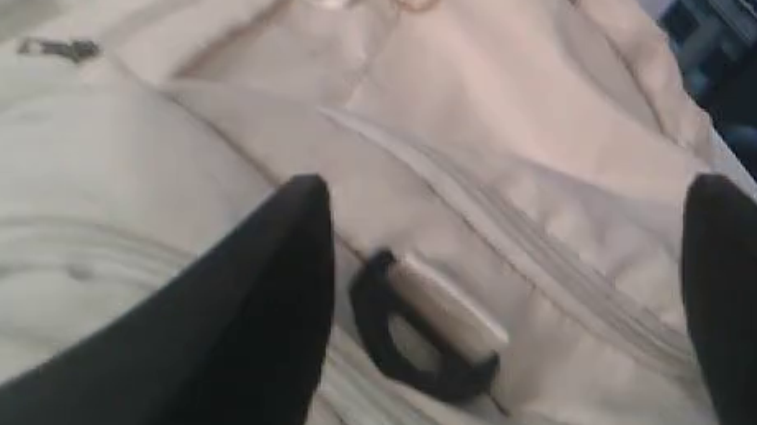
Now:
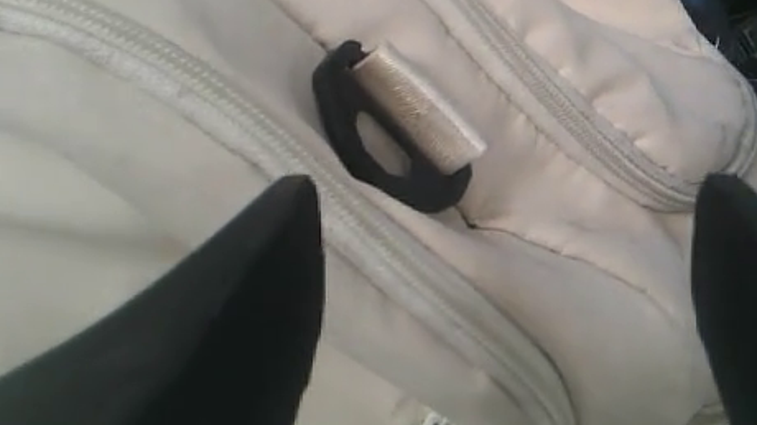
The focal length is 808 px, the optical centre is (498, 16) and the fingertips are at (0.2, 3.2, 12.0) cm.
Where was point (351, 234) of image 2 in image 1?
out of view
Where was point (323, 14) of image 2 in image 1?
[358, 227]
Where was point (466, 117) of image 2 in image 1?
[490, 309]
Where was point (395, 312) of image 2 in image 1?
out of view
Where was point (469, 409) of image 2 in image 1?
out of view
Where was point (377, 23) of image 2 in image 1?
[406, 231]
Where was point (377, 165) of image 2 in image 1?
[409, 363]
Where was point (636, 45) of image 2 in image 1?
[663, 217]
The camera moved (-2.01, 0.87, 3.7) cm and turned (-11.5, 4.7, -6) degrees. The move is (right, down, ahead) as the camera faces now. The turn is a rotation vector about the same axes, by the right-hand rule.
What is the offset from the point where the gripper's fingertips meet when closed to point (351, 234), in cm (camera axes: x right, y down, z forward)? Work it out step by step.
In image 1: out of view, so can't triangulate
Depth ~ 16.4 cm
Right of the camera = (x - centre x) * depth / focal length = (351 - 498) * 16.4 / 808 = -3.0 cm
Down from the camera = (y - centre y) * depth / focal length = (234 - 16) * 16.4 / 808 = 4.4 cm
From the fingertips = (right, down, depth) - fingertips = (-3.0, 4.4, 16.4) - (0.2, 3.2, 12.0) = (-3.2, 1.2, 4.4) cm
Would the fingertips close on that exact spot? no
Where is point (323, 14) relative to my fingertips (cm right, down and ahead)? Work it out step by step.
In image 1: (358, 227)
Lens distortion: small
Without the rotation = (358, 227) rotated by (11.5, -4.7, 6) degrees = (281, 44)
Parallax in x = 281 - 323 = -42 px
Pixels from centre = 281 - 498 = -217 px
Depth = (focal length * move right - pixels from centre * move ahead) / parallax = (808 * (-2.01) - (-217) * 3.7) / (-42) = (-1624.08 - (-802.9)) / (-42) = -821.18 / (-42) = 19.6 cm
Right of the camera = (x - centre x) * depth / focal length = (323 - 498) * 19.6 / 808 = -4.2 cm
Down from the camera = (y - centre y) * depth / focal length = (14 - 16) * 19.6 / 808 = 0.0 cm
From the fingertips = (right, down, depth) - fingertips = (-4.2, 0.0, 19.6) - (0.2, 3.2, 12.0) = (-4.4, -3.2, 7.6) cm
Would the fingertips close on that exact spot? no
